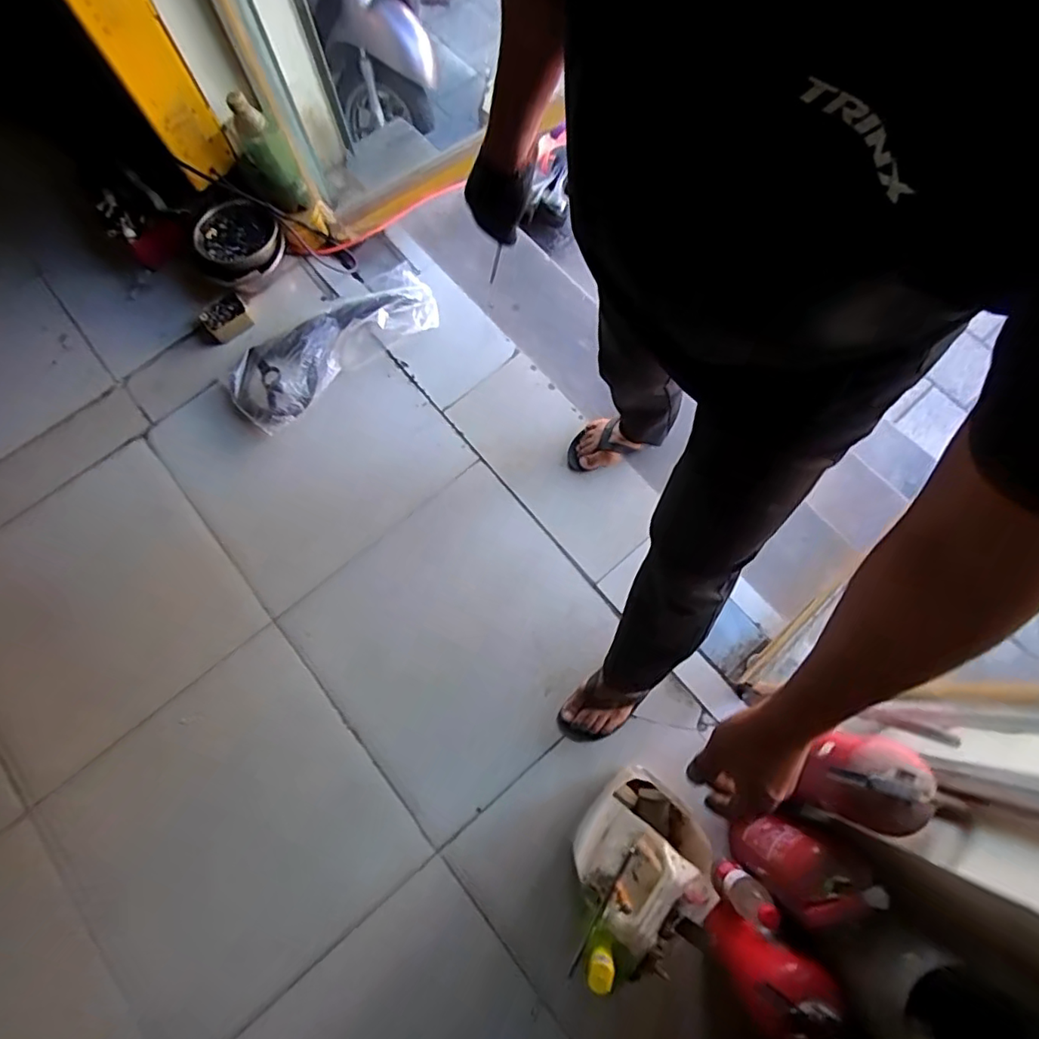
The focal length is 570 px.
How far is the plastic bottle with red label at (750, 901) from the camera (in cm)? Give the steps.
Opposite edges: (715, 866), (779, 926)
Real span ~ 15.1 cm
Span in the image = sqrt((779 - 715)**2 + (926 - 866)**2) = 88 px
Depth = focal length * real span / span in the image = 570 * 15.1 / 88 = 97.8 cm
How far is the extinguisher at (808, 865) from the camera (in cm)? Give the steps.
Opposite edges: (740, 823), (864, 916)
Real span ~ 26.1 cm
Span in the image = sqrt((864 - 740)**2 + (916 - 823)**2) = 155 px
Depth = focal length * real span / span in the image = 570 * 26.1 / 155 = 96.0 cm
